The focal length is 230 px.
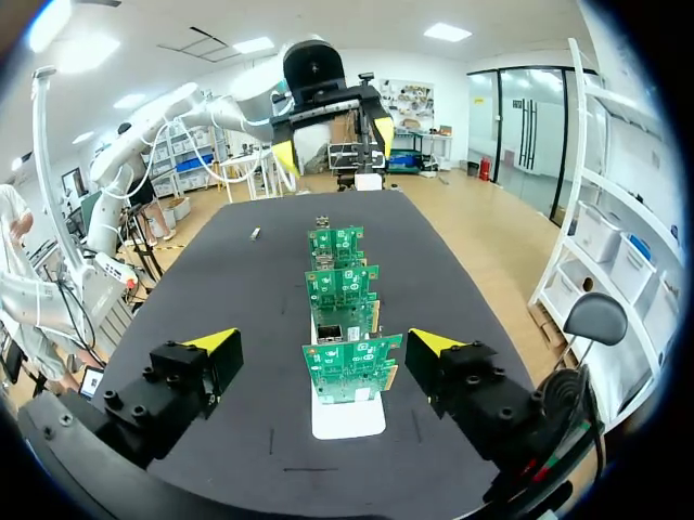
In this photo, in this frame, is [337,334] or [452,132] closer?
[337,334]

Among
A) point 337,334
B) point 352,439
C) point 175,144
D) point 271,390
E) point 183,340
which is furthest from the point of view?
point 175,144

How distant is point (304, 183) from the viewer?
342.7 centimetres

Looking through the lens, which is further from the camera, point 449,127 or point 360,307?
point 449,127

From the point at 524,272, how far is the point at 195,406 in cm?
210.7

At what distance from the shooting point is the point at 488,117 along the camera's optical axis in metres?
3.027

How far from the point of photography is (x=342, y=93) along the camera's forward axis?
0.742 ft

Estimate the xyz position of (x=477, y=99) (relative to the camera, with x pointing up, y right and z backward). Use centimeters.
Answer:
(305.1, 285.7, -307.0)

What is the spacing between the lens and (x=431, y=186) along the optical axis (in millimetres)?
3144

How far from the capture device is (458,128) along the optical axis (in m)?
3.634

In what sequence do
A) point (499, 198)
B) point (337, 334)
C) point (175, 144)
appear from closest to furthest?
point (337, 334)
point (499, 198)
point (175, 144)

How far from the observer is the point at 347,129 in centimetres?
335.9

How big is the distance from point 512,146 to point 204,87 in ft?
19.034

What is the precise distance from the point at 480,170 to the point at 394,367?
471.7cm

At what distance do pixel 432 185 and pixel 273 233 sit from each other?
322.7 cm

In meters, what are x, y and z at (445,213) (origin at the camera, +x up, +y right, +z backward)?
(0.441, 1.259, -2.335)

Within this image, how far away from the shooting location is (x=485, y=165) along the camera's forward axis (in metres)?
3.423

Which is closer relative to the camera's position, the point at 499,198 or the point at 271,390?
the point at 271,390

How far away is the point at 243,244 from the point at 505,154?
452.8cm

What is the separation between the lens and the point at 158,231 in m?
2.331

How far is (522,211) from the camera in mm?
2330

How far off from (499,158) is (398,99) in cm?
218.6

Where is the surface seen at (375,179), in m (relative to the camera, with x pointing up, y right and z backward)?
(0.839, 0.483, -2.477)
